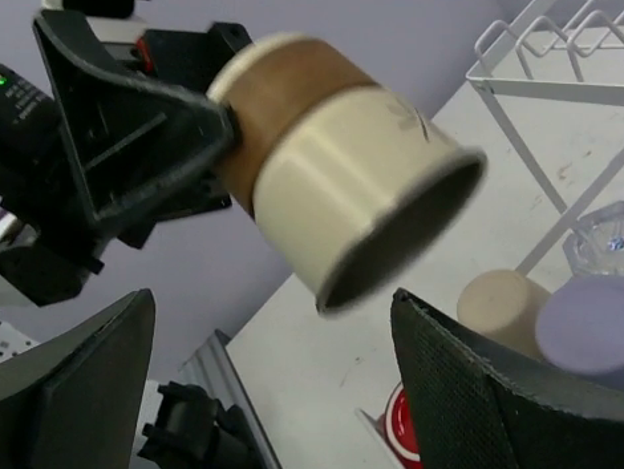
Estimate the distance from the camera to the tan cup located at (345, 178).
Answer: 5.8 inches
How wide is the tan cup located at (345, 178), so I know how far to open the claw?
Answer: 2.4 inches
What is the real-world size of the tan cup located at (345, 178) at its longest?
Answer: 3.6 inches
